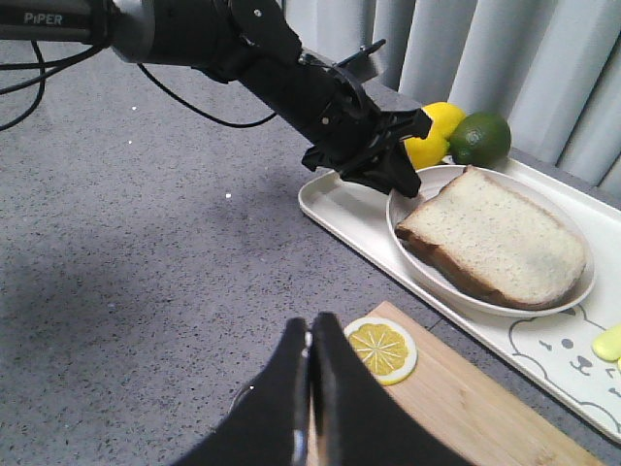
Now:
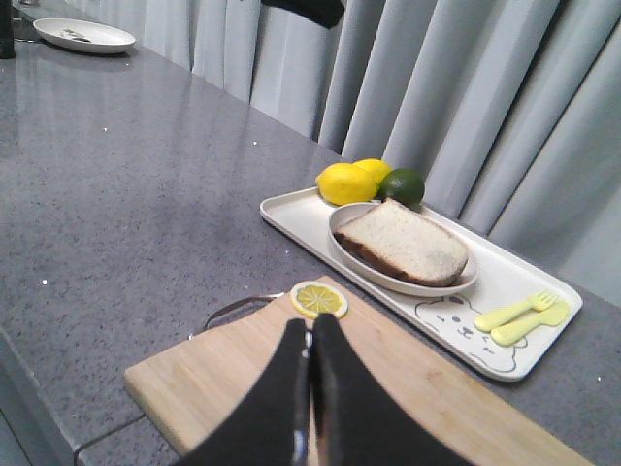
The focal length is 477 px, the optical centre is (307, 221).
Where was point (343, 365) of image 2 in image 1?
on the gripper
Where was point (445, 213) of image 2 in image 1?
[541, 159]
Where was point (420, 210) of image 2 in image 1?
[507, 165]
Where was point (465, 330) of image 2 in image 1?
[581, 362]
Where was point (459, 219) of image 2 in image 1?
[559, 166]
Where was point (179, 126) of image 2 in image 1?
[201, 86]
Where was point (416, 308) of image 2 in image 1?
[511, 333]
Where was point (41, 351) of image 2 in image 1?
out of view
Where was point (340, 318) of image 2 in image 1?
[407, 375]
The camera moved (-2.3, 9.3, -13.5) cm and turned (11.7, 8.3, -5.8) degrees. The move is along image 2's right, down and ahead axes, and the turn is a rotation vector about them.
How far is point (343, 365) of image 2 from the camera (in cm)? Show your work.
In image 1: it moves with the camera, so can't triangulate
Depth by eye ≈ 8.7 cm
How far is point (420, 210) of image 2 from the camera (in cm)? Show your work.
In image 1: (507, 165)
Lens distortion: small
Corrected for the turn = (507, 165) rotated by (-11.7, -8.3, 5.8) degrees = (429, 279)
Parallax in y = 279 - 210 = 69 px
Pixels from centre = 279 - 221 = 58 px
Depth = (focal length · move down - pixels from centre · move ahead) / parallax = (477 · 9.3 - 58 · (-13.5)) / 69 = (4436.1 - (-783)) / 69 = 5219.1 / 69 = 75.6 cm
